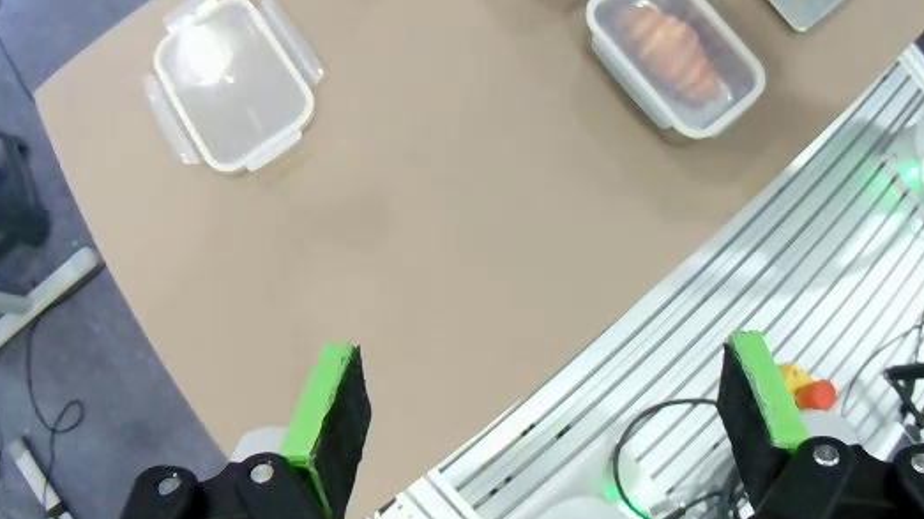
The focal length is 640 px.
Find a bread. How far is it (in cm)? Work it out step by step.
Location: (663, 43)
Endpoints: (634, 6), (710, 101)
Apparent size = √((710 − 634)² + (101 − 6)²) = 122 px
Actual size ≈ 13.7 cm
Depth = focal length × actual size / apparent size = 640 × 13.7 / 122 = 71.9 cm
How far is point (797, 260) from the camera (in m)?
0.831
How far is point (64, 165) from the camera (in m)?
0.562
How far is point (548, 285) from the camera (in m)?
0.623
